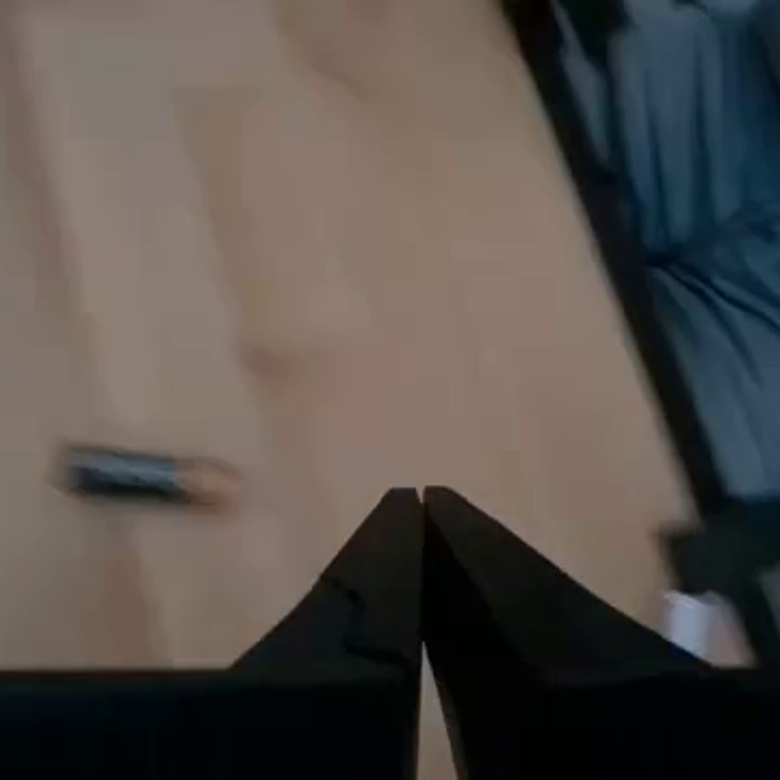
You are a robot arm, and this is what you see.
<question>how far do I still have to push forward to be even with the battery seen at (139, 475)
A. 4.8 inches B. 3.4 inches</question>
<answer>B</answer>
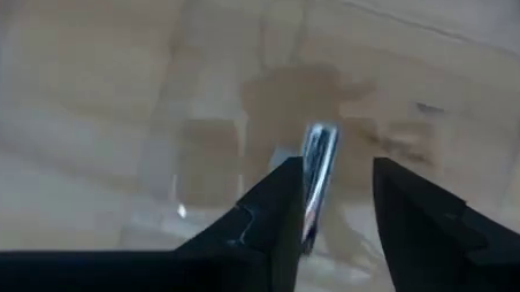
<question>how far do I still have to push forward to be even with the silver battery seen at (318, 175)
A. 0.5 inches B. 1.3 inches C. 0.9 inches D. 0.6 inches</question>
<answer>B</answer>
